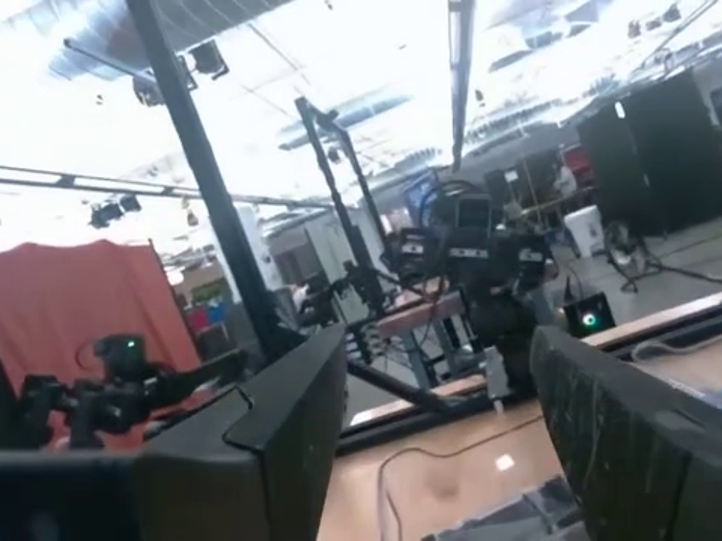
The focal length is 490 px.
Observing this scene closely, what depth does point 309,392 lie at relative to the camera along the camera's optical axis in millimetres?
75

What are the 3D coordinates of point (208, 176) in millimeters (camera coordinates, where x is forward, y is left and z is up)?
(764, 231, 144)

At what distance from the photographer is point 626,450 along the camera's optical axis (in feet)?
0.235

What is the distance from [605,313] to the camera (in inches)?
102.41

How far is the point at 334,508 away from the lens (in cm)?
64.1

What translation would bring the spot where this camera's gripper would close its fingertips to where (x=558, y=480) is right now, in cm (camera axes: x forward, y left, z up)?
(34.7, -17.2, -18.6)

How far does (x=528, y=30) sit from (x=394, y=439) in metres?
4.662

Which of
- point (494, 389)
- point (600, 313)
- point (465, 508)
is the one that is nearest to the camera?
point (465, 508)

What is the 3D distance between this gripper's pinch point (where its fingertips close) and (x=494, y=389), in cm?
67.7

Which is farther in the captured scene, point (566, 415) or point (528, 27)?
point (528, 27)

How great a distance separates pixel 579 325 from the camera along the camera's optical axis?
261.5 cm

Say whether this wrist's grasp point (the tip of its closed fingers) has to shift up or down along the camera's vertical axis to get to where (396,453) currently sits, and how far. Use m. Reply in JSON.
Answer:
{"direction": "down", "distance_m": 0.256}

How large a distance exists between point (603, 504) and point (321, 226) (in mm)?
4456

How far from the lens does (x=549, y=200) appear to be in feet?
15.162

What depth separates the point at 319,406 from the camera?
8.0 cm

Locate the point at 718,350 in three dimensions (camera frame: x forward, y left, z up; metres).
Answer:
(0.610, -0.482, -0.109)

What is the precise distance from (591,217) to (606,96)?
1.157 m

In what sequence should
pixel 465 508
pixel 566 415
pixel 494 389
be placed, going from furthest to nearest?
pixel 494 389
pixel 465 508
pixel 566 415

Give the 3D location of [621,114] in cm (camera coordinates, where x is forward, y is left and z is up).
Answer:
(436.5, -246.6, 147.4)

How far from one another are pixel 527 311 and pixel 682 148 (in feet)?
15.140

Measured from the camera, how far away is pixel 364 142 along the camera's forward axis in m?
4.839

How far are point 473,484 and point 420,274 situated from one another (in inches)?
10.23

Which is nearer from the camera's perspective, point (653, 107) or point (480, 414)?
point (480, 414)

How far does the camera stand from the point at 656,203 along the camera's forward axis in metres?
4.329

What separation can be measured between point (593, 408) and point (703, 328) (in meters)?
0.738

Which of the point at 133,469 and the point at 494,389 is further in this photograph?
the point at 494,389

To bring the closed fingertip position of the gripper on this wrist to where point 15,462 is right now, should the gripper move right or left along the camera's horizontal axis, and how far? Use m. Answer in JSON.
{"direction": "left", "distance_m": 0.045}
